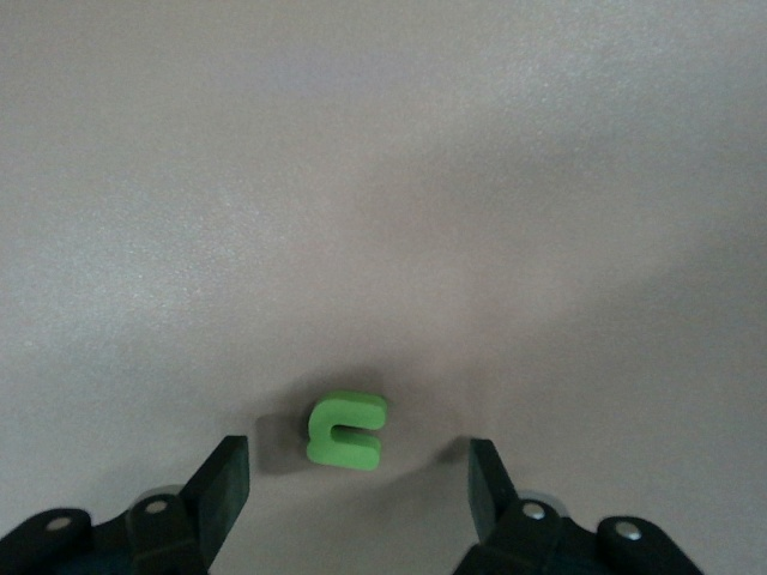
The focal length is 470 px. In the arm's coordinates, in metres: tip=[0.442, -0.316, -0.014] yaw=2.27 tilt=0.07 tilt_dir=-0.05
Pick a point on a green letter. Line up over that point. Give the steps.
Green letter: pixel (345, 431)
Going straight down, the gripper lands at: (358, 468)
Gap right in the picture ≈ -0.004 m
Gap up in the picture ≈ 0.017 m
Picture right, in the arm's axes = (cos(yaw), sin(yaw)) = (cos(2.27), sin(2.27)) = (-0.644, 0.765)
Picture up, in the arm's axes = (-sin(yaw), cos(yaw)) = (-0.765, -0.644)
Move = gap right × picture right + gap up × picture up = -0.004 × (-0.644, 0.765) + 0.017 × (-0.765, -0.644) = (-0.010, -0.014) m
New position = tip + move = (0.442, -0.316) + (-0.010, -0.014) = (0.432, -0.330) m
Distance to move = √((-0.010)² + (-0.014)²) = 0.017 m
Already lined up (within 0.02 m)? 0.017 < 0.02, so yes
